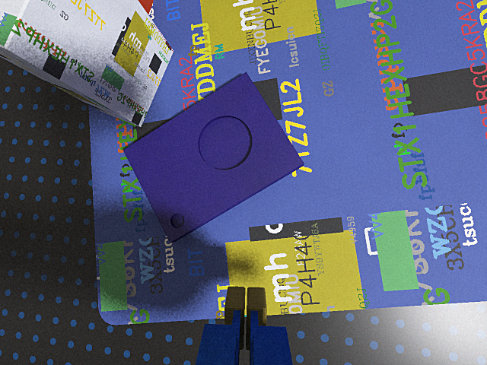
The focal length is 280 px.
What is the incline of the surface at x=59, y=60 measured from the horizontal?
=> 90 degrees
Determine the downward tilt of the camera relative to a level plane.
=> 79 degrees
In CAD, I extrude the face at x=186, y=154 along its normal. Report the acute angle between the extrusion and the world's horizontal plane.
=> 90 degrees
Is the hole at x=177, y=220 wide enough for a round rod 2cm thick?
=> no
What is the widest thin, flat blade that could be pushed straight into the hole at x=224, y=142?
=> 4cm
